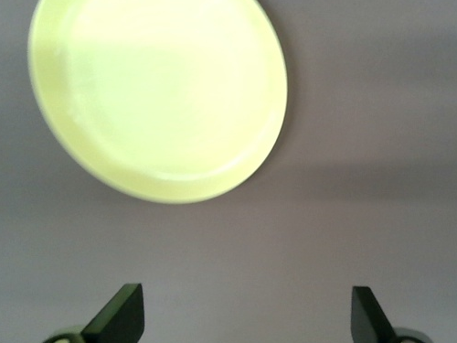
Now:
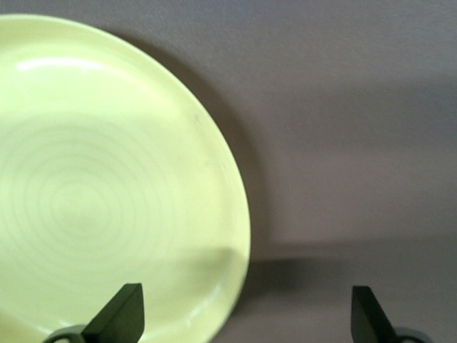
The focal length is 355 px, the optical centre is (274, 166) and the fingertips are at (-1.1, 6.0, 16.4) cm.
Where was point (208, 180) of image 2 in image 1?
[262, 77]
